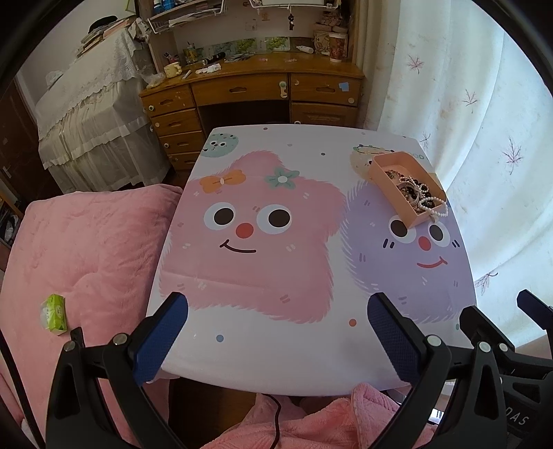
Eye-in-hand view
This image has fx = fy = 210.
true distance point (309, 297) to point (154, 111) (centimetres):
125.6
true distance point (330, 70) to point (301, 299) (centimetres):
94.5
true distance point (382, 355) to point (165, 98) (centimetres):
134.5
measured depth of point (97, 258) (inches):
21.3
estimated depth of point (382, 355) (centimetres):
27.0
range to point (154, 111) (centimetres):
92.8
